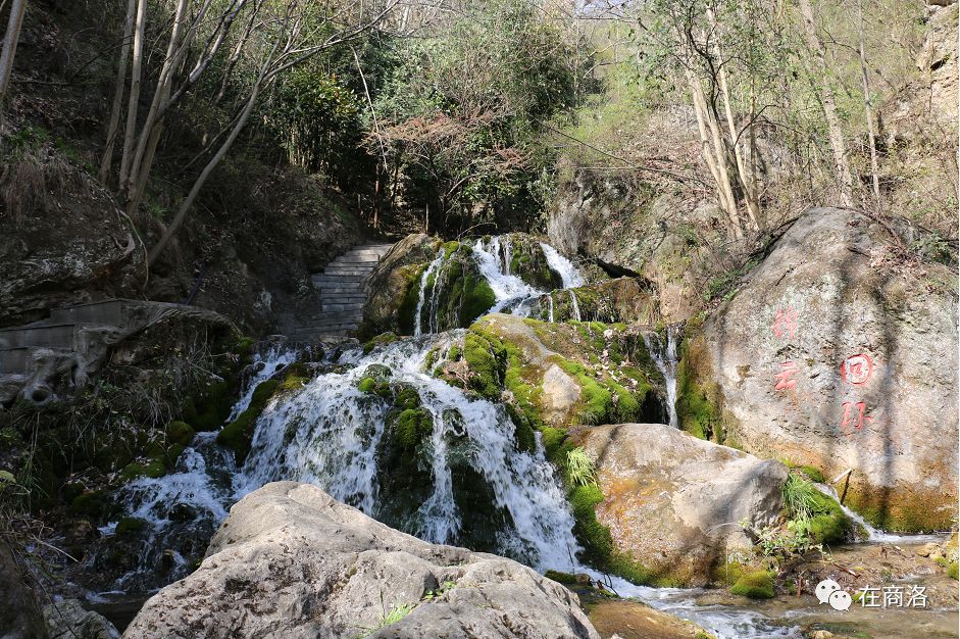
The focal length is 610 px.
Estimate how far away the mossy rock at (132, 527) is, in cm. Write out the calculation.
Edges: (115, 526), (146, 526)
Real span ≈ 30.2 cm
Span in pixels = 146 − 115 = 31 px
Distance from the camera = focal length × real span / span in pixels = 610 × 30.2 / 31 = 594.3 cm
